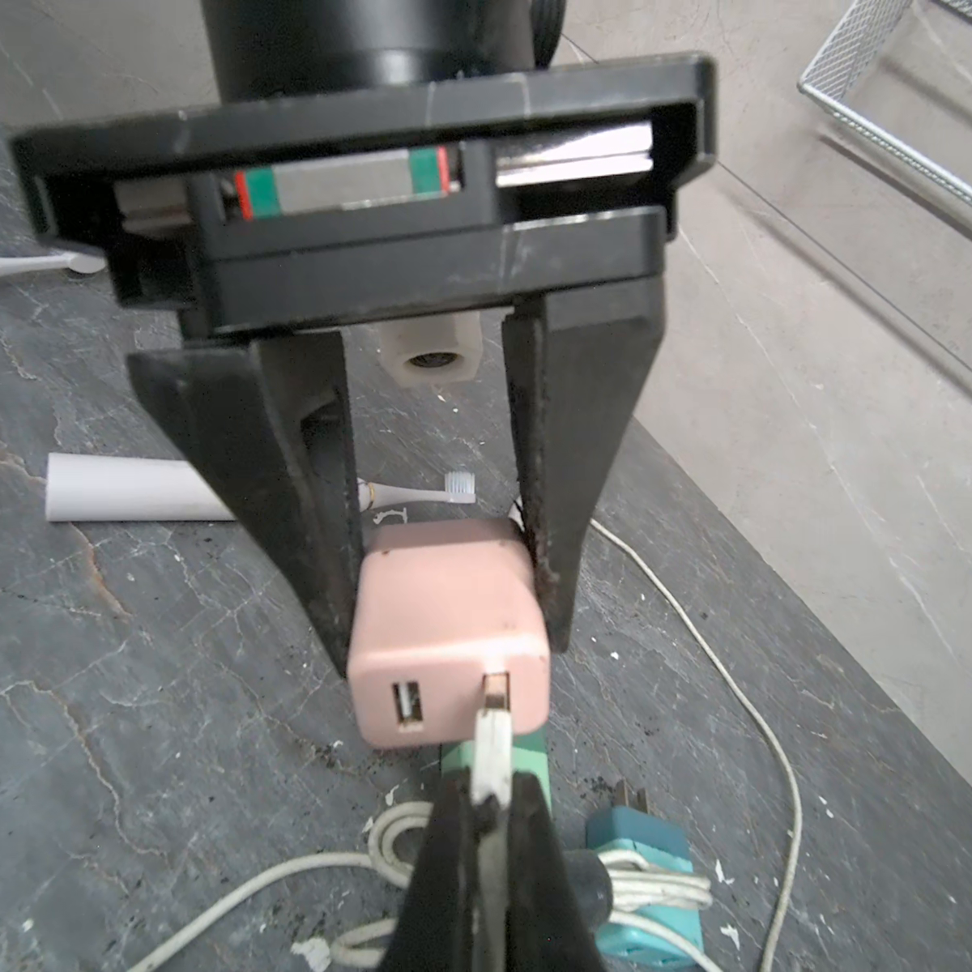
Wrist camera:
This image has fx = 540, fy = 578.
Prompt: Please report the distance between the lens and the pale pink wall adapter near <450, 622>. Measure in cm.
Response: 11.0

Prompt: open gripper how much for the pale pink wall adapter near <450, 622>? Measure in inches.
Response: 1.5

